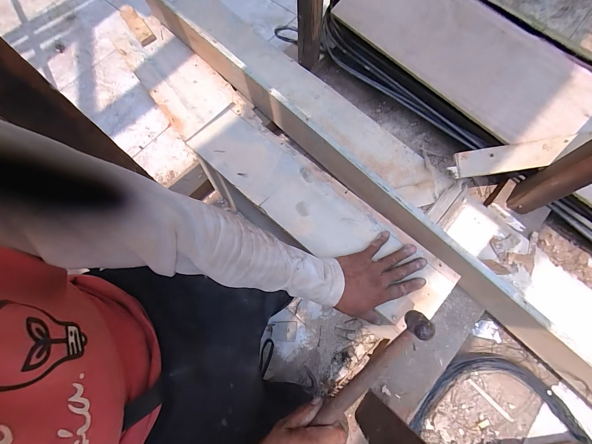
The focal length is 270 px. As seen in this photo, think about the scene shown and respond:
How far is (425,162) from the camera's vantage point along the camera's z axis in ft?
2.250

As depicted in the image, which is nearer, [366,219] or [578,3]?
[366,219]

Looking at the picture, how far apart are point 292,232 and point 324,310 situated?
26.6 cm

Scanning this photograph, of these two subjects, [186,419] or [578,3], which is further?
[578,3]

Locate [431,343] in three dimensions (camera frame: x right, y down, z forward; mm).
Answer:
(290, 259, 574)

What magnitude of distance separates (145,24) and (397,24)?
0.799 metres

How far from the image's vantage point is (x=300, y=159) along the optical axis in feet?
1.805

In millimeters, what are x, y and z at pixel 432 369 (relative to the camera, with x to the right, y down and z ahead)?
(284, 307, 559)

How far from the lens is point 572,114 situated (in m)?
0.603

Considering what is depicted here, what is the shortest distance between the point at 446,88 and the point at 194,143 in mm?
610

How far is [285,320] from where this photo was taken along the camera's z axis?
65.4 centimetres

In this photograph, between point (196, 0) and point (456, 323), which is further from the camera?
point (196, 0)

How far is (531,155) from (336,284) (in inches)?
21.44

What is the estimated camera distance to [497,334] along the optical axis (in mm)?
635

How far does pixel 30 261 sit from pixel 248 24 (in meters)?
0.992

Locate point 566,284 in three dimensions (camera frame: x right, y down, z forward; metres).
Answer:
(0.601, 0.138, 0.597)

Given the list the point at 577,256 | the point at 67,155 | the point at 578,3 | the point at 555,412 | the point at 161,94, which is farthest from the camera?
the point at 578,3

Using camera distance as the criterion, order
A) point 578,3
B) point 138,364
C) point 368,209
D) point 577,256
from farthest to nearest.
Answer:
point 578,3
point 577,256
point 368,209
point 138,364

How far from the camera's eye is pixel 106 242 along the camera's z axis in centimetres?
21.6

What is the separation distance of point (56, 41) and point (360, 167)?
1199 millimetres

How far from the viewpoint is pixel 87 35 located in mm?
975

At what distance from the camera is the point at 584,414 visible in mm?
567

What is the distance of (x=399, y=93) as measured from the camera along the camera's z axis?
0.747 meters
